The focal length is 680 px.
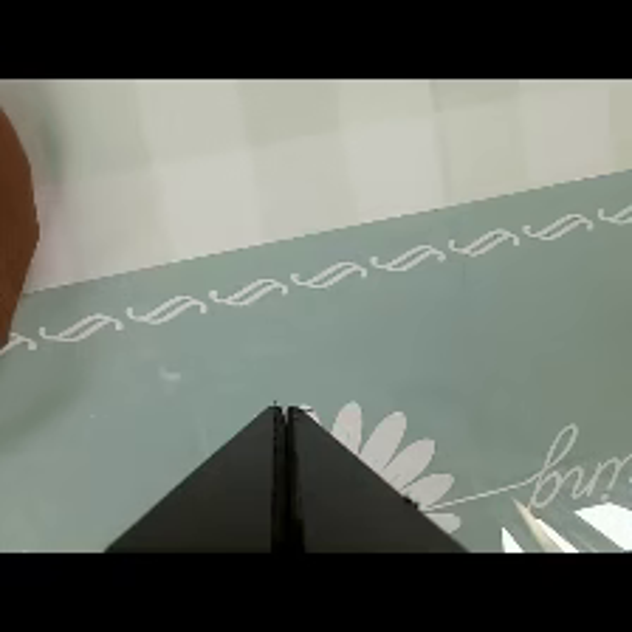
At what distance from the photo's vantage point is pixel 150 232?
0.271 metres

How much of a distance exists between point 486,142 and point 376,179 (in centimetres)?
5.0

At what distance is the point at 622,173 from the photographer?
0.966 ft

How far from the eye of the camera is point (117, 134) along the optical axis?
263mm

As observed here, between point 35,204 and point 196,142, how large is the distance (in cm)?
6.7

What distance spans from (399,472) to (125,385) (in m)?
0.125

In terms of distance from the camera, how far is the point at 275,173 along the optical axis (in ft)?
0.900

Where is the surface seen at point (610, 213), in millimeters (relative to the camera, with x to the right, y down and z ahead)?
(138, -50, 297)

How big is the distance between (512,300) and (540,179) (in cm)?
5.3

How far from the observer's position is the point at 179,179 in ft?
0.884

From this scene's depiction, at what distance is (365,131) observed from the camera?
277mm

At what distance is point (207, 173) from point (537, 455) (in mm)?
194

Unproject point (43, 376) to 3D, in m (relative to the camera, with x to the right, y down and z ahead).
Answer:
(-0.101, 0.020, 0.273)

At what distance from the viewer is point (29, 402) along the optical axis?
0.898 ft

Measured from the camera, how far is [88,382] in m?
0.276

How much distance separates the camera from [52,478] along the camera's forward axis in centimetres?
28.0

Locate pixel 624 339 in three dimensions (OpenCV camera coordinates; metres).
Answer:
(0.150, 0.006, 0.308)

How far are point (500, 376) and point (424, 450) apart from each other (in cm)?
4.7
